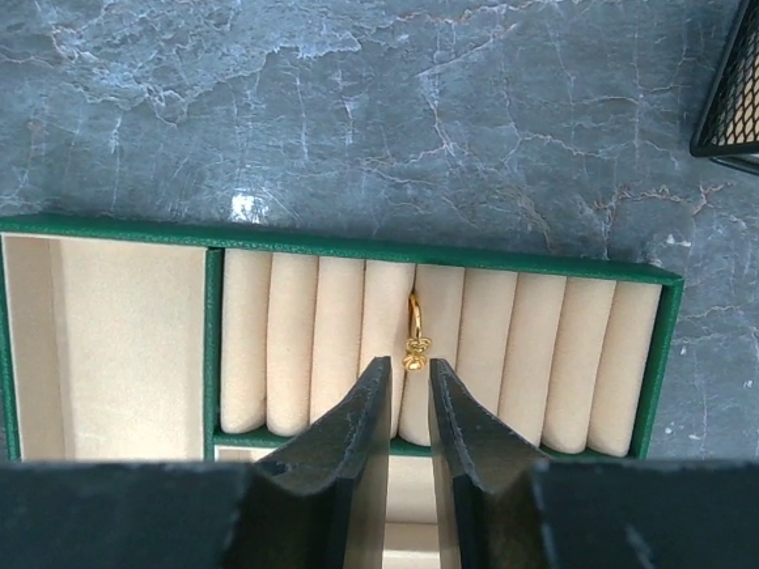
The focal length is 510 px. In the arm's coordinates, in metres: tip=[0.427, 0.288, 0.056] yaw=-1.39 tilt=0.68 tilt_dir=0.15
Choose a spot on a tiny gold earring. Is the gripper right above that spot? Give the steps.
Tiny gold earring: pixel (416, 344)
Spot straight below the gripper: (409, 352)
Offset right in the image: about 0.003 m
Offset up in the image: about 0.003 m
Image right, in the arm's axes = (cos(yaw), sin(yaw)) = (cos(-1.39), sin(-1.39)) = (0.180, -0.984)
Image up, in the arm's axes = (-sin(yaw), cos(yaw)) = (0.984, 0.180)
Move = offset right * image right + offset up * image up = 0.003 * (0.180, -0.984) + 0.003 * (0.984, 0.180) = (0.003, -0.002) m
Goal = tip + move = (0.427, 0.288) + (0.003, -0.002) = (0.430, 0.286) m
Distance to move = sqrt(0.003^2 + (-0.002)^2) = 0.004 m
Lined up (within 0.02 m)? 0.004 < 0.02, so yes
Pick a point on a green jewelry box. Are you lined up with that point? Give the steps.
Green jewelry box: pixel (185, 259)
Spot straight below the gripper: (409, 352)
Offset right in the image: about -0.076 m
Offset up in the image: about 0.029 m
Image right, in the arm's axes = (cos(yaw), sin(yaw)) = (cos(-1.39), sin(-1.39)) = (0.180, -0.984)
Image up, in the arm's axes = (-sin(yaw), cos(yaw)) = (0.984, 0.180)
Move = offset right * image right + offset up * image up = -0.076 * (0.180, -0.984) + 0.029 * (0.984, 0.180) = (0.015, 0.080) m
Goal = tip + move = (0.427, 0.288) + (0.015, 0.080) = (0.442, 0.368) m
Distance to move = sqrt(0.015^2 + 0.080^2) = 0.081 m
Lined up (within 0.02 m)? 0.081 >= 0.02, so no
